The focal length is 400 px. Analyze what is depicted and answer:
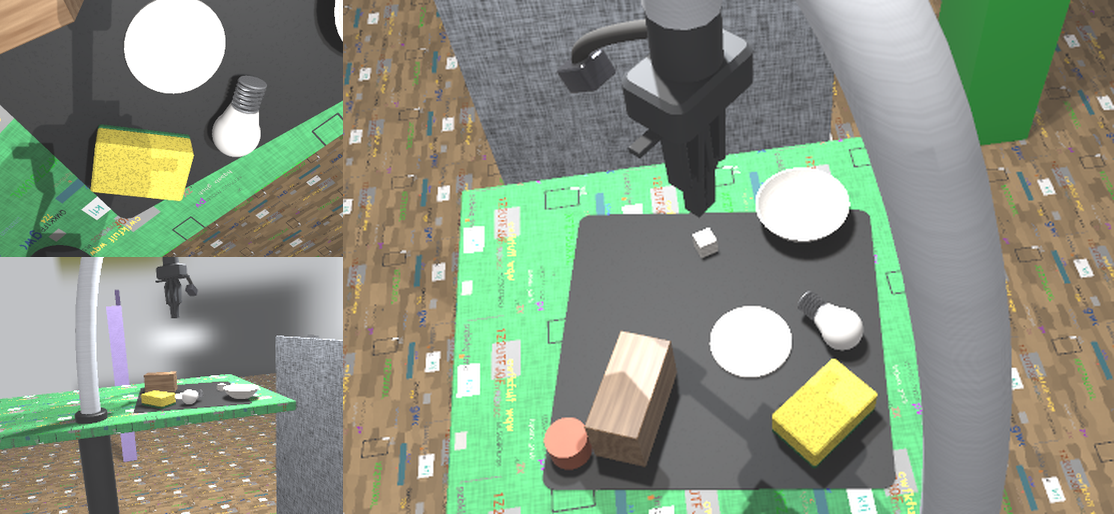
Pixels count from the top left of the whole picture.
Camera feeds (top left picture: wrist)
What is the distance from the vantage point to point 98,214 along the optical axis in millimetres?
454

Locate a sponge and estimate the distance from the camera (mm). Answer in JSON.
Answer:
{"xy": [141, 162], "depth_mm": 375}

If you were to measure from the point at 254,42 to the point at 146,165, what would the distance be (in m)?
0.149

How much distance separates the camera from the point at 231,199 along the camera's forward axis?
1.496 feet

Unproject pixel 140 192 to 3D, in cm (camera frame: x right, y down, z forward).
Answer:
(-3.1, 6.4, 39.4)

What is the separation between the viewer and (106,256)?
492 mm

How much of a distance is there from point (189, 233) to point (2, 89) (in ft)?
0.891

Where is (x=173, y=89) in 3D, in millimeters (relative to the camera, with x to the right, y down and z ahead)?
(2, -37, 371)

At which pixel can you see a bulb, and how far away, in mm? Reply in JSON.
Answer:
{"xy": [241, 119], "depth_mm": 357}

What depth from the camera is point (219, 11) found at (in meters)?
0.341

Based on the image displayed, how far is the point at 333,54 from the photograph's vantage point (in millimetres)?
370

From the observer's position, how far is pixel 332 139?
42.2 cm

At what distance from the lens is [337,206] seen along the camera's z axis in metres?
1.709

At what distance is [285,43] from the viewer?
36.1 cm

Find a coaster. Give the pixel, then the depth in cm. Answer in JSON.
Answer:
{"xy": [174, 44], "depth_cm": 34.9}

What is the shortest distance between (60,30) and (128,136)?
115 mm
